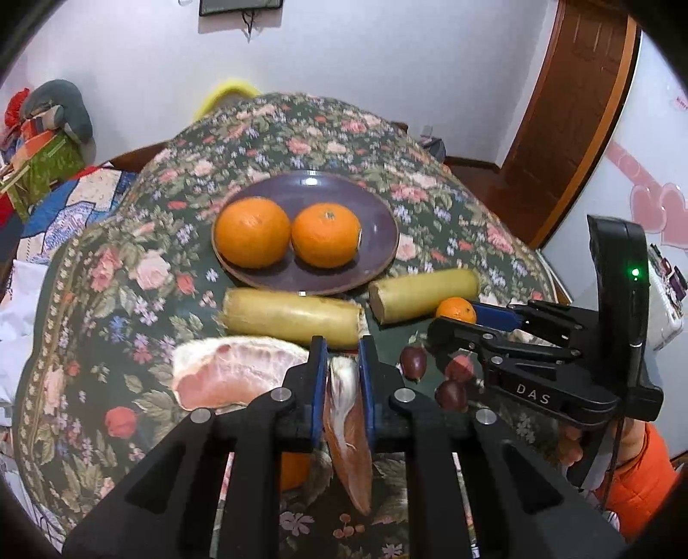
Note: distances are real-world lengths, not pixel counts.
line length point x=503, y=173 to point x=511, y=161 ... 13.8 cm
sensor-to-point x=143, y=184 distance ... 38.5 cm
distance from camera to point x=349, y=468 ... 9.5 cm
